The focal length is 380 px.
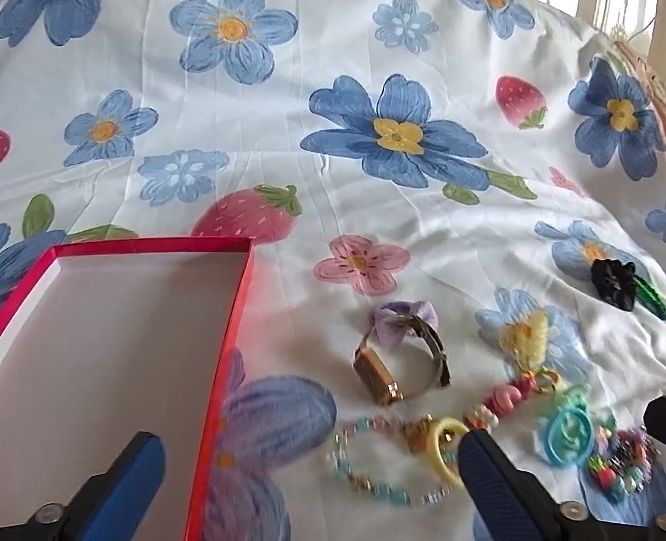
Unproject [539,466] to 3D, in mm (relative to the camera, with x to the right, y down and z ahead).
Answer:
(124, 109, 175)

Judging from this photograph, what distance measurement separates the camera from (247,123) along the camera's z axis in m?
0.509

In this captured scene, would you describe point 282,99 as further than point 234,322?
Yes

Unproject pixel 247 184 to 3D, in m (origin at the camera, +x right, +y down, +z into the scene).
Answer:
(-0.098, -0.102, 0.425)

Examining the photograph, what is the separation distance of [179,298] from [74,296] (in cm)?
10.8

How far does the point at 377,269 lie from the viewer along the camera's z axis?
0.324m

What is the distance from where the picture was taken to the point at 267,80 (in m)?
0.501

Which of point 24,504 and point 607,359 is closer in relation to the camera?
point 24,504

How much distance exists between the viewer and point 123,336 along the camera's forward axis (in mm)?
247

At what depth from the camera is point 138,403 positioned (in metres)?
0.203

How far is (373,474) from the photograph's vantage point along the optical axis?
0.175m

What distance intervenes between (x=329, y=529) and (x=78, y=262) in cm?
32.3

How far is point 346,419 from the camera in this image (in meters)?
0.204

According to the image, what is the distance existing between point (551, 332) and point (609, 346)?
0.068 m

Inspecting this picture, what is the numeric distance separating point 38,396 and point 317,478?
0.670 ft

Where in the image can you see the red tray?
(208, 398)

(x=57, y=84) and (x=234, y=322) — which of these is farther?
(x=57, y=84)

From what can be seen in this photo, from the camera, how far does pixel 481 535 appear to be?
144 mm
